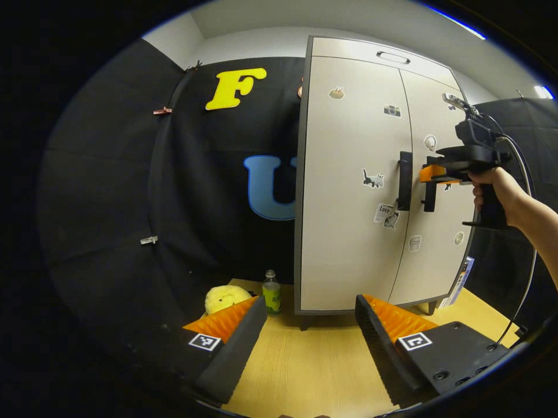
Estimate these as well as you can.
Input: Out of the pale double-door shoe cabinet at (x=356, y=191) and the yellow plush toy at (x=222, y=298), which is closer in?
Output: pale double-door shoe cabinet
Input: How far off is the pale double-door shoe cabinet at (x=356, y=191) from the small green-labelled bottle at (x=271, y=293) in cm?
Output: 45.6
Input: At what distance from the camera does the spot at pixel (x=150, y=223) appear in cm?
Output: 76.9
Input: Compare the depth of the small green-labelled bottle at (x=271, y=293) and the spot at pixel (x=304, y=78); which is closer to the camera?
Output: spot at pixel (x=304, y=78)
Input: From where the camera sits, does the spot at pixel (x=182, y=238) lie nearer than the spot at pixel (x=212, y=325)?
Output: No.
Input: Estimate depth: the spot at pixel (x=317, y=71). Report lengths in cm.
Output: 34.3
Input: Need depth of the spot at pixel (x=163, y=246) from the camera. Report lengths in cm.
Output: 82.2
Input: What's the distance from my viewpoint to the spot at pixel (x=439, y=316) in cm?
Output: 38.2
